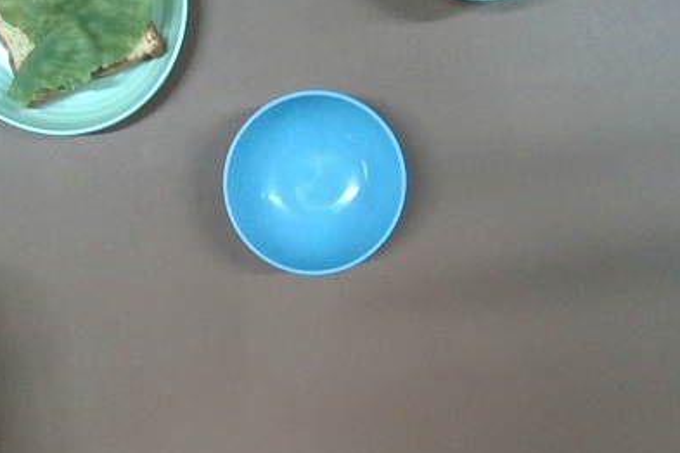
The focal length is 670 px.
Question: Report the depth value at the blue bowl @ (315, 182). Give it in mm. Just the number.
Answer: 542

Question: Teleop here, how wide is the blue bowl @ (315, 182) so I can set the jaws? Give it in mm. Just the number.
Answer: 137

